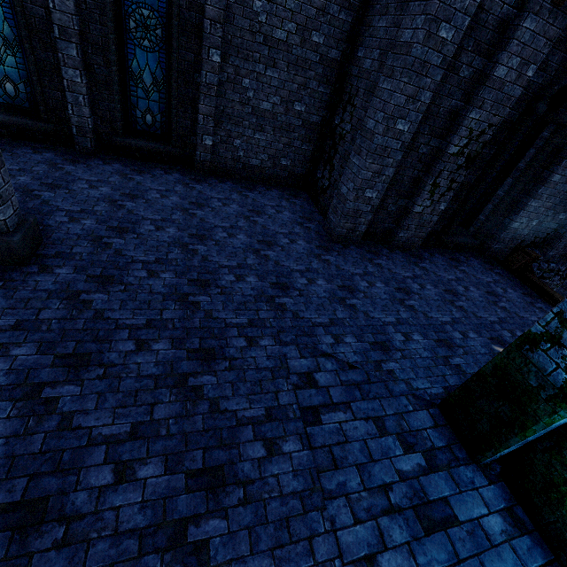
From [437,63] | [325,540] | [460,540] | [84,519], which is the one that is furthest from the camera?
[437,63]

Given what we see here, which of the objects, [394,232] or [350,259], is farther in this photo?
[394,232]

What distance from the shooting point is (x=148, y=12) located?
21.3 ft

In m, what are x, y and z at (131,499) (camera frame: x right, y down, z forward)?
(-1.40, 1.98, 2.60)

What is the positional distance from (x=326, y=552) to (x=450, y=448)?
2.23 metres

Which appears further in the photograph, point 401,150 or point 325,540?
point 401,150

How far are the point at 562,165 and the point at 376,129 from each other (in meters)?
5.78

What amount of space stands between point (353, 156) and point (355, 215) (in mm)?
1374

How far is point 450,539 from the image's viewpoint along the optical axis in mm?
3051

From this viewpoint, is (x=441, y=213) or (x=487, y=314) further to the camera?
(x=441, y=213)

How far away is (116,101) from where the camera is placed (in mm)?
7141

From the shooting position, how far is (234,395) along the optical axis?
3.61 m

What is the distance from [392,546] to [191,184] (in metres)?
8.26

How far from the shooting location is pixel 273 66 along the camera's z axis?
24.1 ft

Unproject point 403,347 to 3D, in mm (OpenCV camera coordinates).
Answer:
(2159, 1155, 5098)

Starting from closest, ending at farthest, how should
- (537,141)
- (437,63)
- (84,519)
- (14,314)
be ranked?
1. (84,519)
2. (14,314)
3. (437,63)
4. (537,141)

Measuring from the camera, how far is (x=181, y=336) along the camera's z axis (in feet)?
13.4

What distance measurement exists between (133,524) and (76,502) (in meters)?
0.54

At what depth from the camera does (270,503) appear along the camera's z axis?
2.85m

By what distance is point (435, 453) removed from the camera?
3.75 m

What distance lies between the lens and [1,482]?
247 centimetres

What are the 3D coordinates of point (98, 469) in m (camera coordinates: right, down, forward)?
(-1.76, 1.77, 2.71)

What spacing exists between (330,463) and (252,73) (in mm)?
8672
